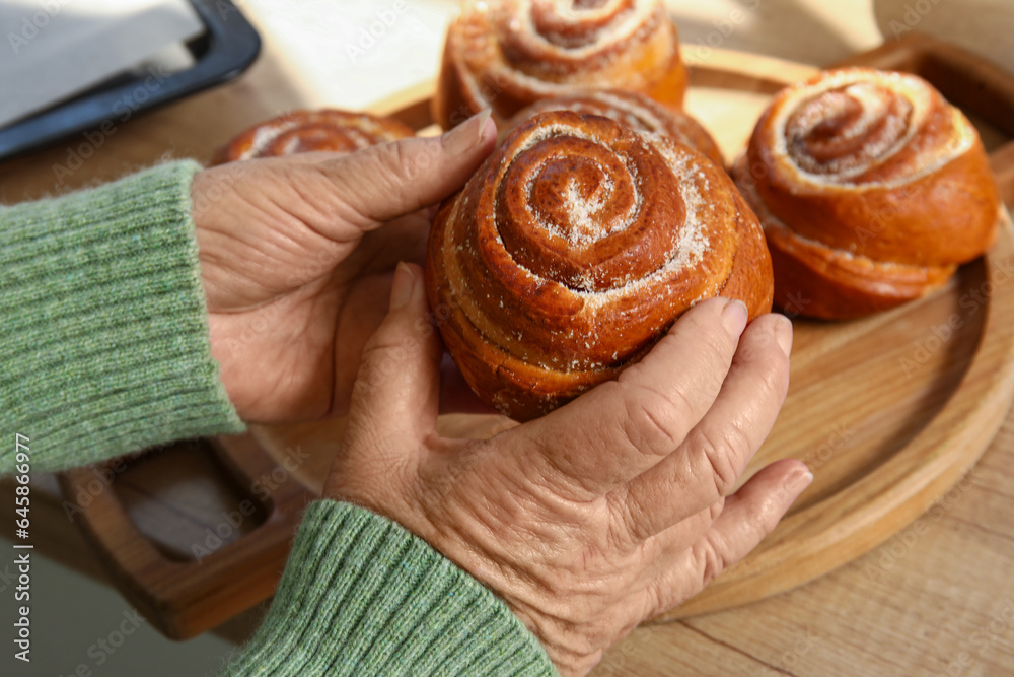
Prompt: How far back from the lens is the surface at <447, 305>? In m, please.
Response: roughly 0.367m

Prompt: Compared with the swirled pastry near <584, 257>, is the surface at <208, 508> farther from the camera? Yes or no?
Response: yes

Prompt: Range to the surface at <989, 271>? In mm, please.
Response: roughly 484mm

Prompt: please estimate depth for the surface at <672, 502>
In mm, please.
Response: roughly 353mm

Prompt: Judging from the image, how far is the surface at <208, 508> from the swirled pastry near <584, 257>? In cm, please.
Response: roughly 19.0cm

